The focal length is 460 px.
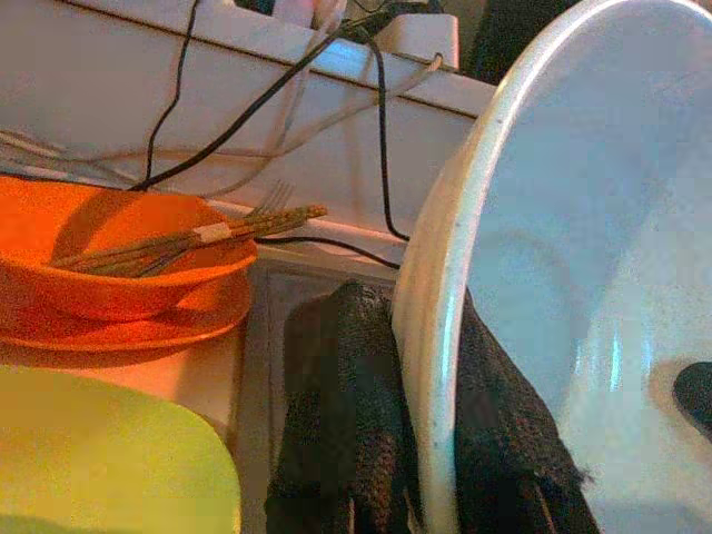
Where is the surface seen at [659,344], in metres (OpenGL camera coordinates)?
(0.103, -0.024, -0.153)

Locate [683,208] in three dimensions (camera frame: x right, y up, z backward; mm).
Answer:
(102, 21, -140)

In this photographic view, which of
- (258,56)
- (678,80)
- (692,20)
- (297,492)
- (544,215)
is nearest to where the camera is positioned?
(297,492)

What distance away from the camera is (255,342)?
1.121 feet

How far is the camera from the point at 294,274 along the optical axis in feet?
1.518

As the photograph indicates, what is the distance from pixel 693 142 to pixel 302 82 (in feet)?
1.278

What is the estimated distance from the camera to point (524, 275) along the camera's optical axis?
13.8 centimetres

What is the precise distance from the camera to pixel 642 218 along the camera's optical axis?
14.4 centimetres

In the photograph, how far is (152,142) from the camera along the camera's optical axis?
1.440ft

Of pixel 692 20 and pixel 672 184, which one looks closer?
pixel 692 20

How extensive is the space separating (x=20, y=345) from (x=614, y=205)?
31.4 centimetres

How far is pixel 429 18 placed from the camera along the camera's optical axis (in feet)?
1.434

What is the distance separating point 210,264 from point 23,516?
19.4cm

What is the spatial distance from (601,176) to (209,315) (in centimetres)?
28.4

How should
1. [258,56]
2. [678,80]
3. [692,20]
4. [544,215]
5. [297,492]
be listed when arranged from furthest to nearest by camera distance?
[258,56] → [544,215] → [678,80] → [692,20] → [297,492]

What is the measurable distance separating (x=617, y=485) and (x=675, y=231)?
0.273 feet

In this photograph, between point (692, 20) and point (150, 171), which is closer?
point (692, 20)

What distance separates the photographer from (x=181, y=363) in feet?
0.973

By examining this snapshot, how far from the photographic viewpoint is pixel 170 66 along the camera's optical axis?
0.420m

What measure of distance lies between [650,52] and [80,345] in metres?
0.298

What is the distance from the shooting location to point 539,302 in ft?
0.469

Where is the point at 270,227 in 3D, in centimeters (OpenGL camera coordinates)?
(-7.3, 3.8, -37.1)
